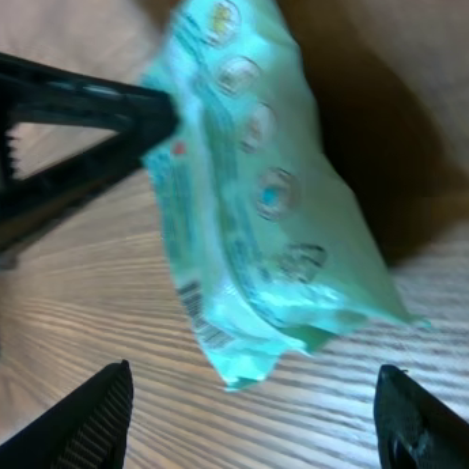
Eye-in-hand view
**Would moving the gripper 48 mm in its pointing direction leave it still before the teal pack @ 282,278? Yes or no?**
no

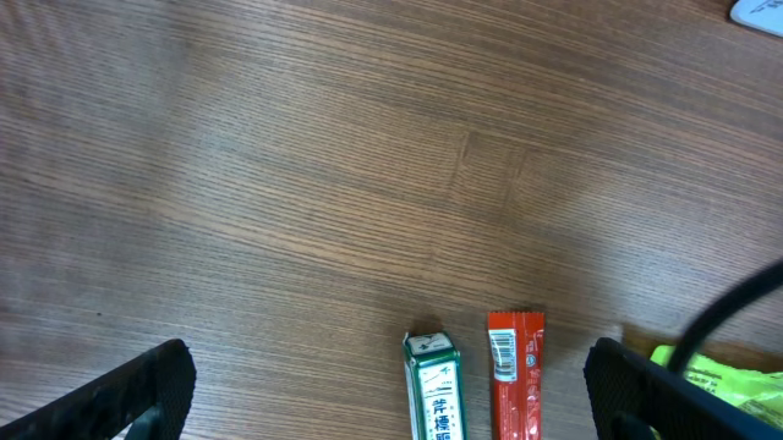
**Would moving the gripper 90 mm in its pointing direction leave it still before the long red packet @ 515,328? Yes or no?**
yes

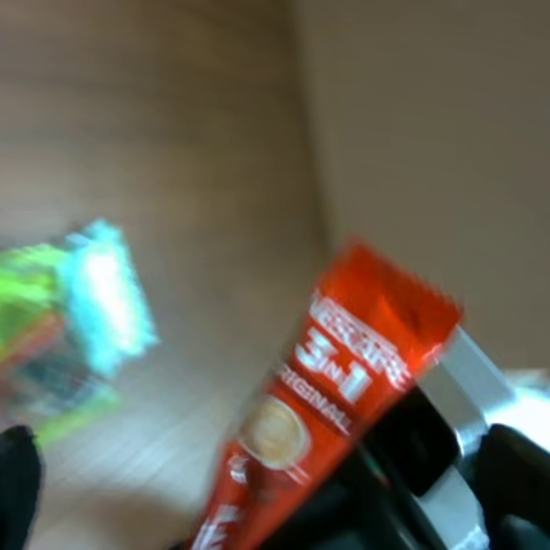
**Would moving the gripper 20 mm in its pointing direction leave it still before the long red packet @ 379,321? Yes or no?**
yes

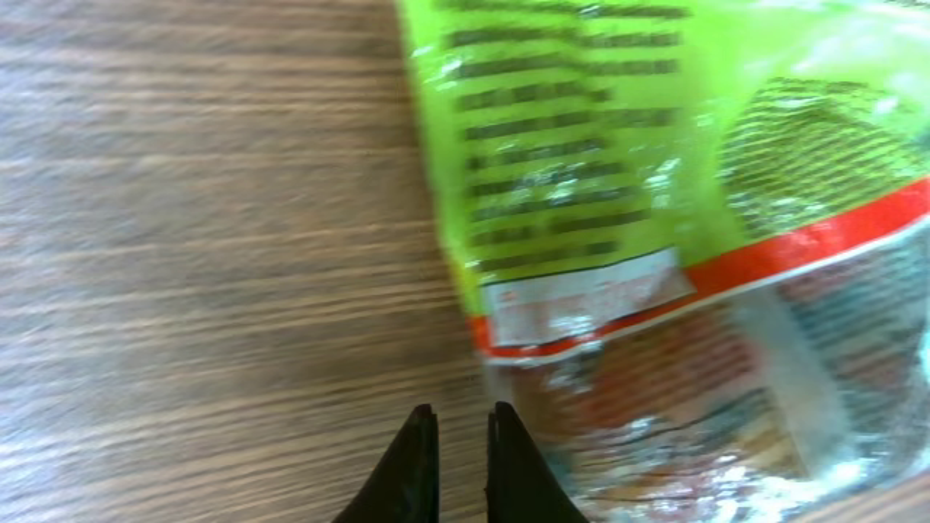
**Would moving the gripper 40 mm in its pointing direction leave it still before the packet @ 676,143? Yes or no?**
no

